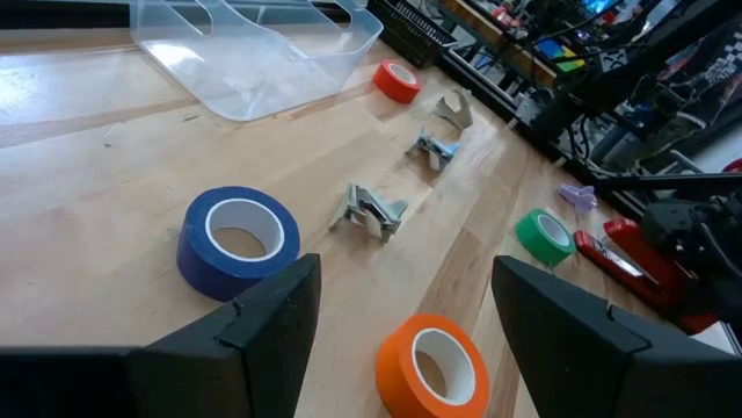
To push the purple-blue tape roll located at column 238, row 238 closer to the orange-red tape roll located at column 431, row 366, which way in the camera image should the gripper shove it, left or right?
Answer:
Right.
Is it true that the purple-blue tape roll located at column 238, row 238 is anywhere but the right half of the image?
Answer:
Yes.
